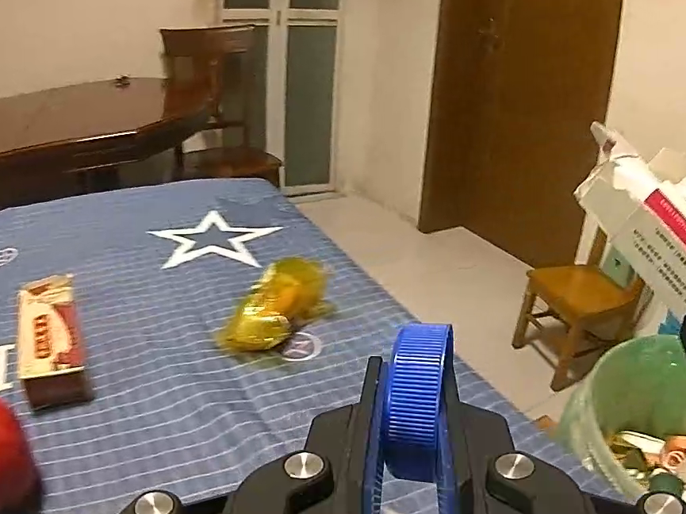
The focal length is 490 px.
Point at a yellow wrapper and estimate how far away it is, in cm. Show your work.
Pixel: (288, 295)
Edge pixels: (255, 284), (290, 334)
Span in pixels = sqrt((290 - 255)**2 + (334 - 284)**2) = 61 px
Physical span ~ 4.8 cm
Distance from the camera = focal length * physical span / span in pixels = 490 * 4.8 / 61 = 38.6 cm
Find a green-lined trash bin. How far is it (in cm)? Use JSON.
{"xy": [645, 385], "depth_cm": 42.1}
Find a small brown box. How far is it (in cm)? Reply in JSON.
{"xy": [50, 342], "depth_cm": 29.3}
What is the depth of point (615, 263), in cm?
142.6
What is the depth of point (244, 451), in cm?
27.6
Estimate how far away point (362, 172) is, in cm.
274.8
